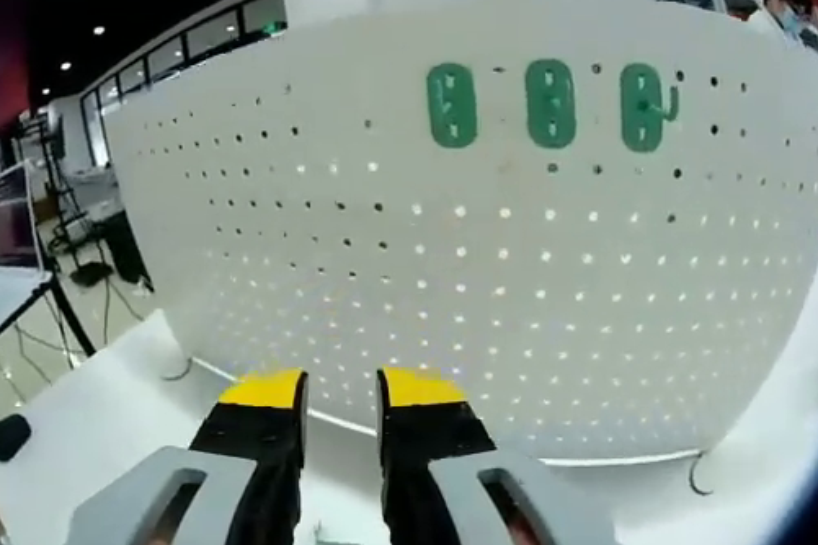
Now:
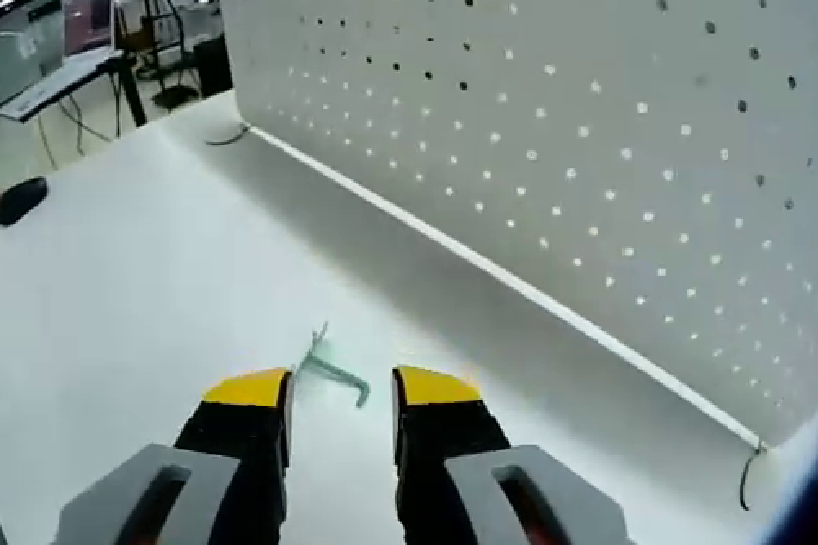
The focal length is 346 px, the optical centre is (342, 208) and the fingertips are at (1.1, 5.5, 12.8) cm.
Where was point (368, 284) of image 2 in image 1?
[342, 483]
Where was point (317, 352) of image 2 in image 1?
[322, 537]
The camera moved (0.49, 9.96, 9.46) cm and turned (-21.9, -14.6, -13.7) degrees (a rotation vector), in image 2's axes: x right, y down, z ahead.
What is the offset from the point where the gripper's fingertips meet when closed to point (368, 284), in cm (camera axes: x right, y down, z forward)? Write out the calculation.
Match in image 1: (342, 483)
Lens distortion: too large to triangulate
Depth by eye ≈ 23.6 cm
Right of the camera = (x - centre x) × depth / focal length = (368 - 342) × 23.6 / 346 = 1.8 cm
Down from the camera = (y - centre y) × depth / focal length = (284 - 208) × 23.6 / 346 = 5.2 cm
Offset = (right, down, depth) - fingertips = (1.8, 5.2, 23.6) - (1.1, 5.5, 12.8) = (0.7, -0.3, 10.8) cm
Between the fingers? no
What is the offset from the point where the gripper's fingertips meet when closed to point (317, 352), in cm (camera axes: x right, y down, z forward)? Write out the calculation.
Match in image 1: (322, 537)
Lens distortion: too large to triangulate
Depth by eye ≈ 19.6 cm
Right of the camera ≈ -1.5 cm
Down from the camera ≈ 8.7 cm
Offset = (right, down, depth) - fingertips = (-1.5, 8.7, 19.6) - (1.1, 5.5, 12.8) = (-2.6, 3.2, 6.8) cm
Between the fingers? no
